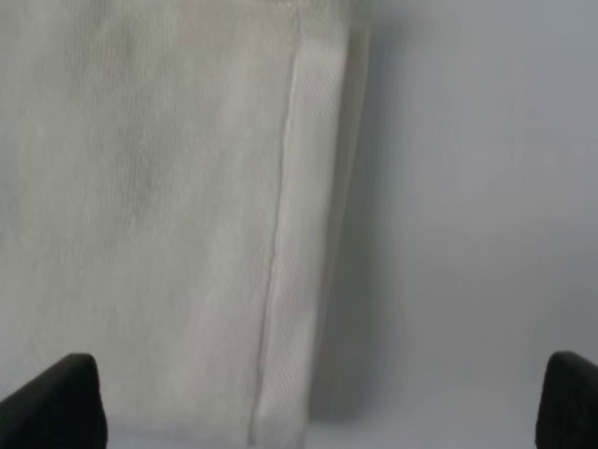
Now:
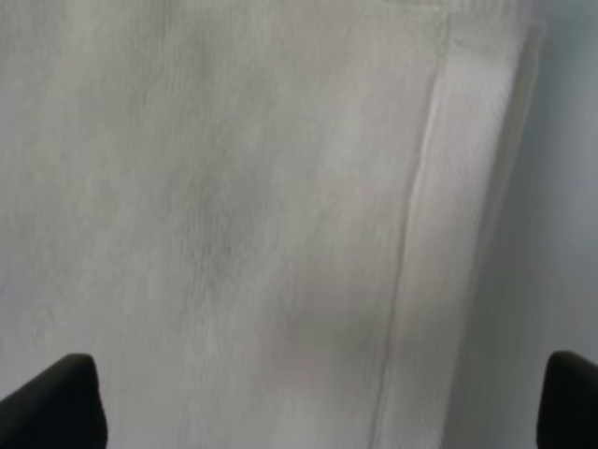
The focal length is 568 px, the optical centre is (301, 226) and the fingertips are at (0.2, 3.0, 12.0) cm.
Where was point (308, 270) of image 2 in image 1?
[212, 196]
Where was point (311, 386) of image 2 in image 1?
[215, 286]
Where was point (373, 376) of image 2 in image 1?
[263, 271]
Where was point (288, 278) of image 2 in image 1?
[197, 203]
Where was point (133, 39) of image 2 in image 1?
[76, 28]
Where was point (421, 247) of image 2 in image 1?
[294, 171]
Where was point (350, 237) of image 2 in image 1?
[243, 167]
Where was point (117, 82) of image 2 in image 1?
[63, 57]
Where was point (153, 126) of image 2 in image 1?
[90, 89]
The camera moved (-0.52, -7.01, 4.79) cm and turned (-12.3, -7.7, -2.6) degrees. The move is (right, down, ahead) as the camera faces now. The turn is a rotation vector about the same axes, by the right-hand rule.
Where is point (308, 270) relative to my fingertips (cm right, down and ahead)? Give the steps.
Same point in image 1: (212, 196)
Lens distortion: small
Corrected for the turn = (212, 196) rotated by (12.3, 7.7, 2.6) degrees = (292, 69)
Shift in y = 69 − 270 = -201 px
Pixels from centre = 69 − 226 = -157 px
Depth = (focal length × move down − pixels from centre × move ahead) ÷ shift = (568 × (-7.01) − (-157) × 4.79) ÷ (-201) = (-3981.68 − (-752.03)) ÷ (-201) = -3229.65 ÷ (-201) = 16.1 cm
Right of the camera = (x − centre x) × depth ÷ focal length = (308 − 301) × 16.1 ÷ 568 = 0.2 cm
Down from the camera = (y − centre y) × depth ÷ focal length = (270 − 226) × 16.1 ÷ 568 = 1.2 cm
Offset = (right, down, depth) − fingertips = (0.2, 1.2, 16.1) − (0.2, 3.0, 12.0) = (0.0, -1.8, 4.1) cm
Is that point where the fingertips would close? no
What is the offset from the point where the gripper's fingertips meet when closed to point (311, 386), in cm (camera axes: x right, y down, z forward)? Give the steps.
Same point in image 1: (215, 286)
Lens distortion: small
Corrected for the turn = (215, 286) rotated by (12.3, 7.7, 2.6) degrees = (292, 161)
Shift in y = 161 − 386 = -225 px
Pixels from centre = 161 − 226 = -65 px
Depth = (focal length × move down − pixels from centre × move ahead) ÷ shift = (568 × (-7.01) − (-65) × 4.79) ÷ (-225) = (-3981.68 − (-311.35)) ÷ (-225) = -3670.33 ÷ (-225) = 16.3 cm
Right of the camera = (x − centre x) × depth ÷ focal length = (311 − 301) × 16.3 ÷ 568 = 0.3 cm
Down from the camera = (y − centre y) × depth ÷ focal length = (386 − 226) × 16.3 ÷ 568 = 4.6 cm
Offset = (right, down, depth) − fingertips = (0.3, 4.6, 16.3) − (0.2, 3.0, 12.0) = (0.1, 1.6, 4.3) cm
Is that point where the fingertips would close? no
